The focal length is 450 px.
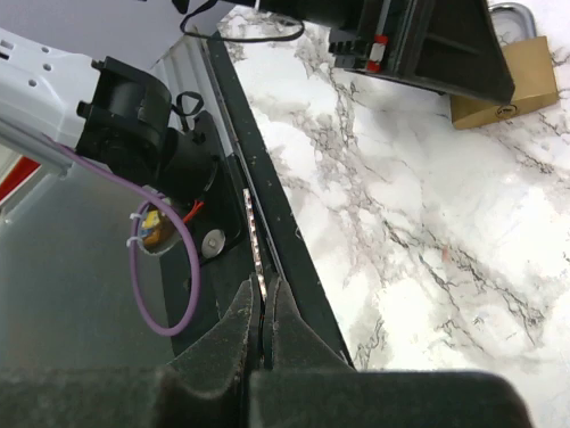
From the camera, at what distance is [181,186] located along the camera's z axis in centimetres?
44.4

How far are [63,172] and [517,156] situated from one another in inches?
26.38

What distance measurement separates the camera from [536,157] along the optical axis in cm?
28.7

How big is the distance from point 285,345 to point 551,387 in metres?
0.21

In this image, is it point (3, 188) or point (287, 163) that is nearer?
point (287, 163)

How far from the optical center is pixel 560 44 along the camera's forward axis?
12.17 inches

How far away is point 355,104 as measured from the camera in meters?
0.40

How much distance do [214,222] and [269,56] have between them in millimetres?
208

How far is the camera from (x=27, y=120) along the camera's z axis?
35.1 centimetres

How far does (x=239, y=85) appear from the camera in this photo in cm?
53.0

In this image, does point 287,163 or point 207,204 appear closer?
point 287,163

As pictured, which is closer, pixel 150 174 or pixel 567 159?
pixel 567 159

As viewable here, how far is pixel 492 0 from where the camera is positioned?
360mm

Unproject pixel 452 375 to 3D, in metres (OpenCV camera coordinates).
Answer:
(0.013, 0.012, 0.034)

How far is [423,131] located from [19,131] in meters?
0.58

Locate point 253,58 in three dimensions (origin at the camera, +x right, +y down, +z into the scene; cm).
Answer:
(-3.8, -18.3, 53.5)

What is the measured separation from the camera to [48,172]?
772mm

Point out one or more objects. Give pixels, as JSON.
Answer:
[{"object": "key", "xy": [255, 248]}]
